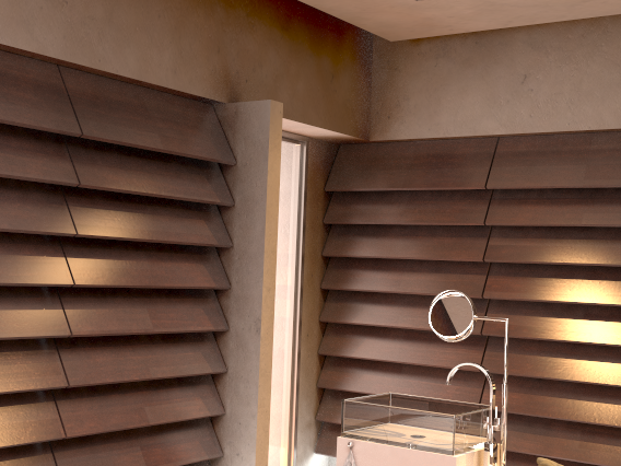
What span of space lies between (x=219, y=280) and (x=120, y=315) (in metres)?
0.63

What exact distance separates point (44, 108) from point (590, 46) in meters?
2.85

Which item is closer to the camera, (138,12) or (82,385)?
(82,385)

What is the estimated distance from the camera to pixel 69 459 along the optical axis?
12.0ft

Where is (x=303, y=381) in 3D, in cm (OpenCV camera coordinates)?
(-4, 84, 554)

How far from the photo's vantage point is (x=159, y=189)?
4.00m

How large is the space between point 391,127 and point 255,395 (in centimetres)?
195

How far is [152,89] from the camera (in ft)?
13.7

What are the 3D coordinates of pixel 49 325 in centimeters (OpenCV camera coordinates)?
(-96, 34, 351)

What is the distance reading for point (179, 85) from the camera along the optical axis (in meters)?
4.21

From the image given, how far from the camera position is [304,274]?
554cm

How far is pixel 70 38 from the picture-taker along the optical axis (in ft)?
12.0

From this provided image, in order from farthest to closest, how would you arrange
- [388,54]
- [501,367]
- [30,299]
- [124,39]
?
[388,54] → [501,367] → [124,39] → [30,299]

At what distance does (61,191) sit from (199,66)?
1.01 meters

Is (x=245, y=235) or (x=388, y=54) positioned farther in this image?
(x=388, y=54)

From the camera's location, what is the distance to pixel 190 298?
429 centimetres

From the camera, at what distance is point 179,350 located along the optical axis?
4201mm

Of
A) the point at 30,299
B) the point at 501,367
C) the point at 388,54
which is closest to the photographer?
the point at 30,299

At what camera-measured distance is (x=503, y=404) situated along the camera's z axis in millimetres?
3331

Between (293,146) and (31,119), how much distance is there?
227 cm

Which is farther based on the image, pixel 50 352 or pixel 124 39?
pixel 124 39

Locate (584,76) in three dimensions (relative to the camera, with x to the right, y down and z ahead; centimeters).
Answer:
(136, -79, 500)

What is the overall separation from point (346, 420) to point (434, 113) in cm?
255
